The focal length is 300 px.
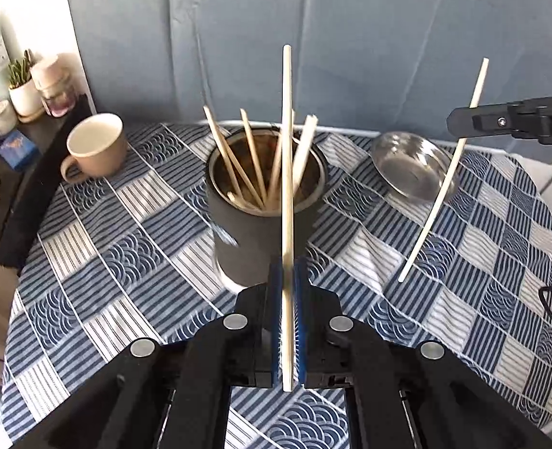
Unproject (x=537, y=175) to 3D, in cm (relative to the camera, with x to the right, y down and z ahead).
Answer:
(68.4, -10.3, 54.3)

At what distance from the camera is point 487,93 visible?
0.423 m

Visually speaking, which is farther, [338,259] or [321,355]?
[338,259]

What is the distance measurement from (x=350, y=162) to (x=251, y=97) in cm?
20.3

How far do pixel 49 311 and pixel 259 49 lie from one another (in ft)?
1.571

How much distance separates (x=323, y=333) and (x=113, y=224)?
1.265ft

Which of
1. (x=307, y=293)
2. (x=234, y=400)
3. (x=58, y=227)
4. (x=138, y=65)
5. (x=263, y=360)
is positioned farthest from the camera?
(x=138, y=65)

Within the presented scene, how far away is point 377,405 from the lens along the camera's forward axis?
5.2 cm

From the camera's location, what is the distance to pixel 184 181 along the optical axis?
0.435 meters

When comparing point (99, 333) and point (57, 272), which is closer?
point (99, 333)

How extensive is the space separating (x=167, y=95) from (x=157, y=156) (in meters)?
0.111

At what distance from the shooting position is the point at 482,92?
1.389ft

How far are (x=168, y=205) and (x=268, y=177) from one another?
19.2cm

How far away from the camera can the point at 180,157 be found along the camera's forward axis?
461 millimetres

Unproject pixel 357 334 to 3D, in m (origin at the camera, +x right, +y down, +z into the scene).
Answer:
(0.022, 0.031, 0.076)

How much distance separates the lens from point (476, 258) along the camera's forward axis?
0.401 metres

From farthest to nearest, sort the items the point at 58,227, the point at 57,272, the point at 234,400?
the point at 58,227, the point at 57,272, the point at 234,400

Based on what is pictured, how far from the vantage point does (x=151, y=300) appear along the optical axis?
0.330 meters

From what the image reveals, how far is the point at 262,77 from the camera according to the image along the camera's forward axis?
434mm

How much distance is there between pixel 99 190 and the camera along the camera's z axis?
40.6cm

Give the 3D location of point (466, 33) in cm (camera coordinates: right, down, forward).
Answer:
(30.9, -29.9, 33.2)

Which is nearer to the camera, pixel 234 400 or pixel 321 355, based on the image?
pixel 321 355

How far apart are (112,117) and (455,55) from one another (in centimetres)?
58.0
